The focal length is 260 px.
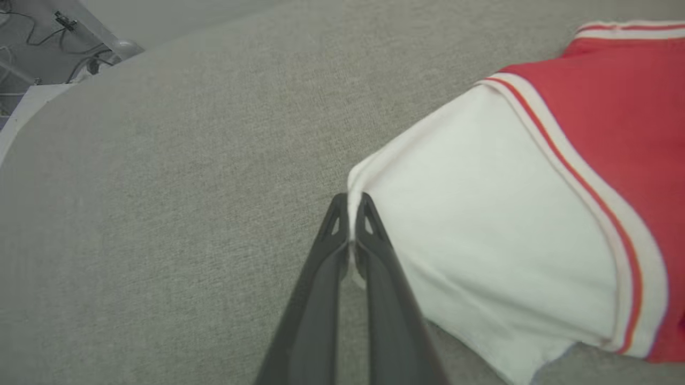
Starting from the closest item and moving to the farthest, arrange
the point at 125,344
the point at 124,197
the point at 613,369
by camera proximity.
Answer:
the point at 613,369, the point at 125,344, the point at 124,197

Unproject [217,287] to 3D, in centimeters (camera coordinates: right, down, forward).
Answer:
(-6.7, 5.5, 13.9)

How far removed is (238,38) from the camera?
8.42 inches

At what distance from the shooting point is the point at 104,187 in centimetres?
17.5

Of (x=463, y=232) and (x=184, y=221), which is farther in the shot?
(x=184, y=221)

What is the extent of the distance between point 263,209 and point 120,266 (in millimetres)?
94

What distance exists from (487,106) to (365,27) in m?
0.112

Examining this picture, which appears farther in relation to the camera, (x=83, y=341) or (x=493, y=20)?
(x=493, y=20)

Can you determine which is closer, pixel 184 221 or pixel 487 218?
pixel 487 218

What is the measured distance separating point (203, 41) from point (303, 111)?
130mm

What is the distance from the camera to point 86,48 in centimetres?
78.1

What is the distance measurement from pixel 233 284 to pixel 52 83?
1.081 m

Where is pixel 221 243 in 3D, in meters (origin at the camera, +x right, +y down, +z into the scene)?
(-0.068, 0.033, 0.146)

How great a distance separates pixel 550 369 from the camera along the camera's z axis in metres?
0.111

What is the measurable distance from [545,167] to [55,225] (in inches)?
12.09

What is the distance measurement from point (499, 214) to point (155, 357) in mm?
188

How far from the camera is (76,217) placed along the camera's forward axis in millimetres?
170

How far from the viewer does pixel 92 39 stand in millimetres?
795

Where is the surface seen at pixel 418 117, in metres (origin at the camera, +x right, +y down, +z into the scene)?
(0.046, -0.040, 0.157)

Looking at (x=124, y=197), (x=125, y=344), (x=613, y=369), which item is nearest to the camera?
(x=613, y=369)

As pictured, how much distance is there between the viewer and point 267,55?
0.198 meters

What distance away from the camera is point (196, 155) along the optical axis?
0.559 ft

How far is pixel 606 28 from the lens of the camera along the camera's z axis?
0.501 ft
